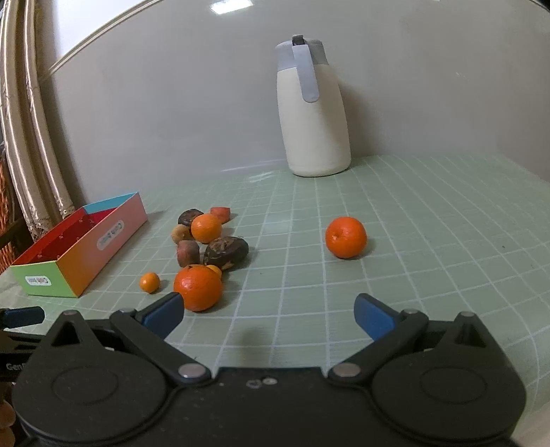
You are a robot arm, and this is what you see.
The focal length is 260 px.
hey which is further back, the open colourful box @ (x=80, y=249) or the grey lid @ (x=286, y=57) The grey lid
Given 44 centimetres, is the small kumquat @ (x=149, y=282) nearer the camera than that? Yes
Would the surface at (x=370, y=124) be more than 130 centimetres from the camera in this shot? No
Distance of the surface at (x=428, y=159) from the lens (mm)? 484 millimetres
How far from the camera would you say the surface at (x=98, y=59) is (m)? 0.528 metres
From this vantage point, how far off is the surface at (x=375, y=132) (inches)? 21.4 inches
